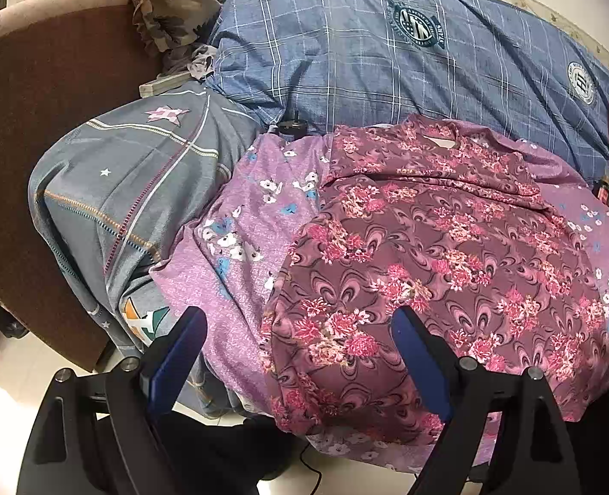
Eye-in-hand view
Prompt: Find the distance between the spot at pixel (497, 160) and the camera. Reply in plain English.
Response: The spot at pixel (497, 160) sits 42.3 cm from the camera.

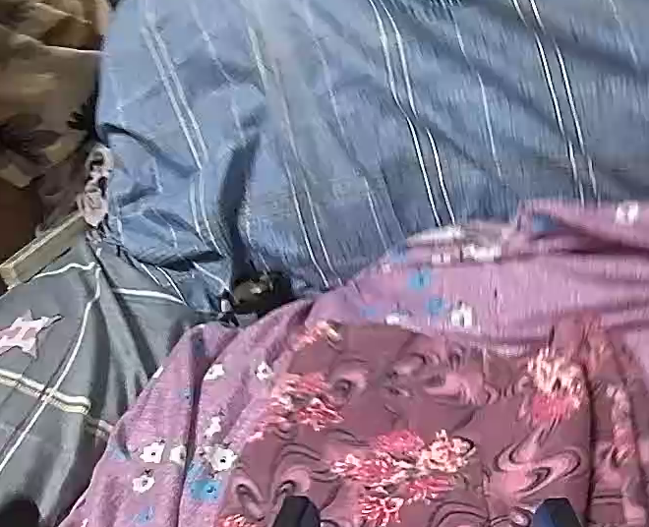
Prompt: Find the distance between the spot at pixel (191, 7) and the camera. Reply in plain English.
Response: The spot at pixel (191, 7) sits 68.8 cm from the camera.

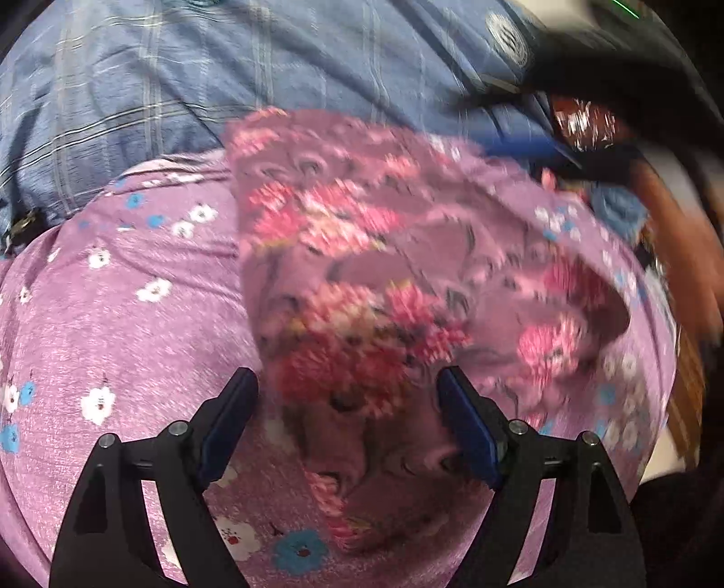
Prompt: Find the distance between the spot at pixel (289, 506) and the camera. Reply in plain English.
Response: The spot at pixel (289, 506) sits 8.7 cm from the camera.

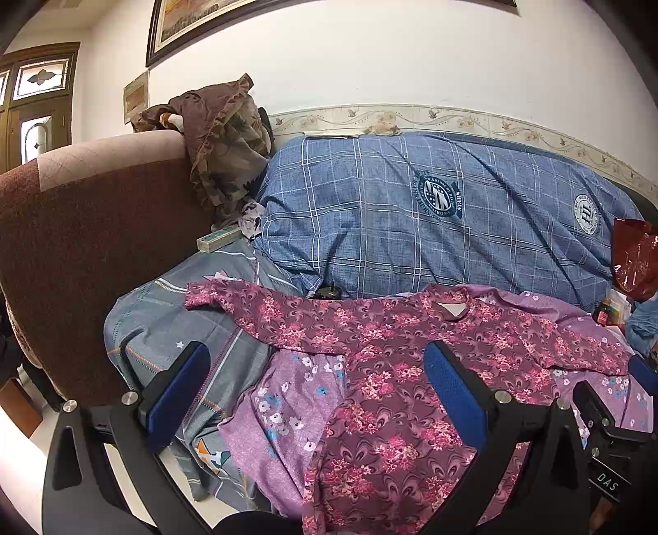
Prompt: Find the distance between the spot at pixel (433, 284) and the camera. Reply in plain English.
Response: The spot at pixel (433, 284) sits 60.6 cm from the camera.

